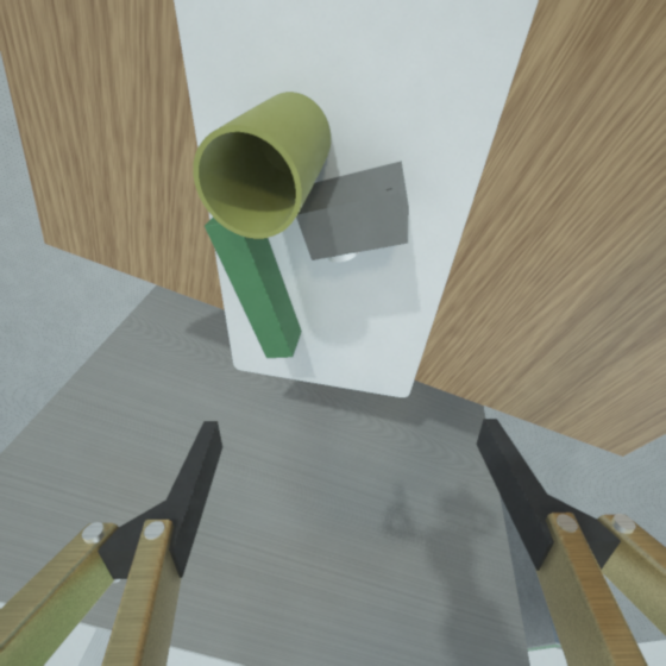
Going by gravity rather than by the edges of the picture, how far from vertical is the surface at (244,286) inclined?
90°.
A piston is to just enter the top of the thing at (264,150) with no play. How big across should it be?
7 cm.
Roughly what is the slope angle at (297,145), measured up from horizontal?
90°.
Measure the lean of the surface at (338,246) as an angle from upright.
90°.
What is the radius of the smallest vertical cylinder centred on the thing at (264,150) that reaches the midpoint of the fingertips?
9 cm.
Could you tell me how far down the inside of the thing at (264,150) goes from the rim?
12 cm.
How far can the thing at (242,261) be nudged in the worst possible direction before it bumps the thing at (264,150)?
4 cm.
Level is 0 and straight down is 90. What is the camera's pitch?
48°.
